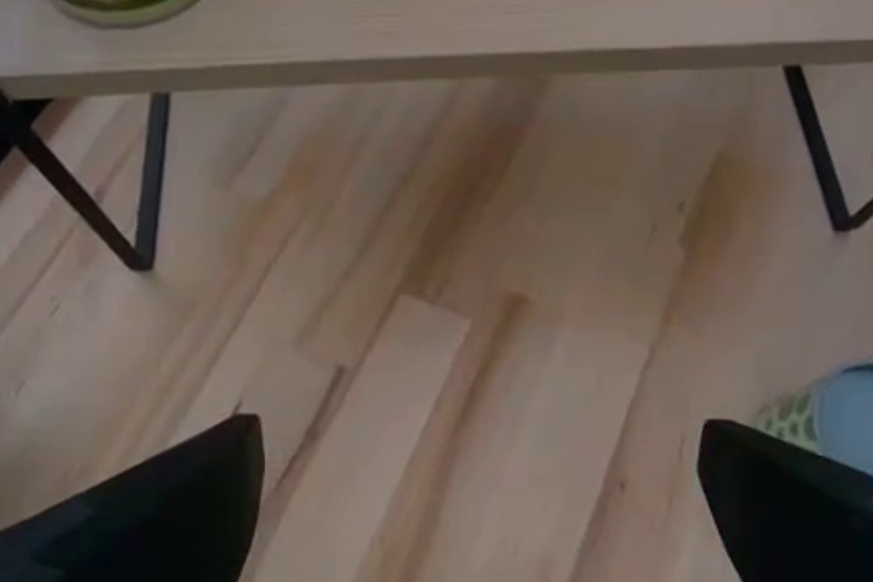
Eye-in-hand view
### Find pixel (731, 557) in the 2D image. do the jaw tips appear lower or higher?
Higher

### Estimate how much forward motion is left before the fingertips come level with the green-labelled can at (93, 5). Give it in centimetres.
Roughly 14.9 cm

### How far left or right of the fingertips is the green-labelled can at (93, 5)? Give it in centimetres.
12.9 cm left

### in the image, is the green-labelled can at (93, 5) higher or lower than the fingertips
Higher

